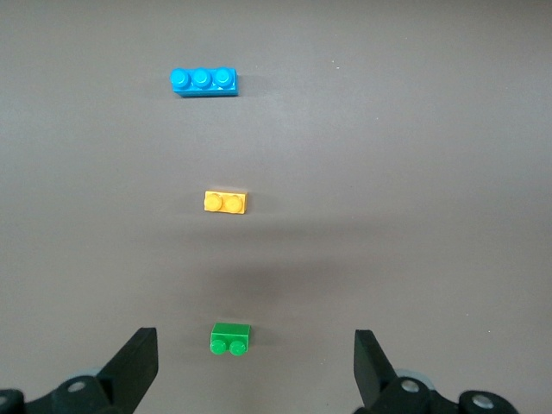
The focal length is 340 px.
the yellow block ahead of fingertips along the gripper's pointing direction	35.8 centimetres
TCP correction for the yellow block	6.0 centimetres to the left; 4.3 centimetres up
